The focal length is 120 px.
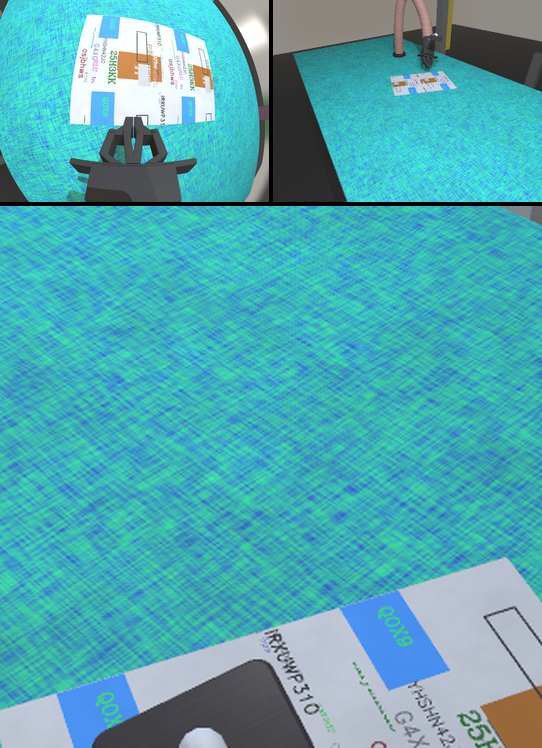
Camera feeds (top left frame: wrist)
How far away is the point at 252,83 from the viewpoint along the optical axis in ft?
1.08

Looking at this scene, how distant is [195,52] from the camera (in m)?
0.23

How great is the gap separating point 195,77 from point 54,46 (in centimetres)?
28.5

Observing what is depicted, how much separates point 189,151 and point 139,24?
27.6 cm

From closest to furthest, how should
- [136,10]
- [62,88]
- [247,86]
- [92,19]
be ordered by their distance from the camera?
[62,88] < [92,19] < [136,10] < [247,86]

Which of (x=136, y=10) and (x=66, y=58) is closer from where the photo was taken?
(x=66, y=58)

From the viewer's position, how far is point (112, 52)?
0.18 m

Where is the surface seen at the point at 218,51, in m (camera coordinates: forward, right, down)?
(0.264, 0.256, -0.149)

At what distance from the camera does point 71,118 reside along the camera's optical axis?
156 mm

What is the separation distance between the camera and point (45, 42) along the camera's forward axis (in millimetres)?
151

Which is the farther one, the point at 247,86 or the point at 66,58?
the point at 247,86

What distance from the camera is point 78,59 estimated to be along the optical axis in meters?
0.17

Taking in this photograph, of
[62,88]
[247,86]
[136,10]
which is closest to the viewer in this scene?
[62,88]

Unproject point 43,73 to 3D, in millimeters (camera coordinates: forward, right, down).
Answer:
(149, -152, -45)

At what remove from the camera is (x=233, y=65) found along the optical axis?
28.4 cm

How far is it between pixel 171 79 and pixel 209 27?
28.1cm

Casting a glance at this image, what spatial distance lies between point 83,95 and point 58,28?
14.8cm

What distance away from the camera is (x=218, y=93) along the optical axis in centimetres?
23.9

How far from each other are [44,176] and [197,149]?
0.30 m

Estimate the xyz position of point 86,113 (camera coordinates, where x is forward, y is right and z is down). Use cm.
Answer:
(16.3, -7.2, 1.8)

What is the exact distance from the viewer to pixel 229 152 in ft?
0.79

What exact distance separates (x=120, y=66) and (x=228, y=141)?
34.0 centimetres

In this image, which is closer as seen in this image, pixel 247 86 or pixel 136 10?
pixel 136 10
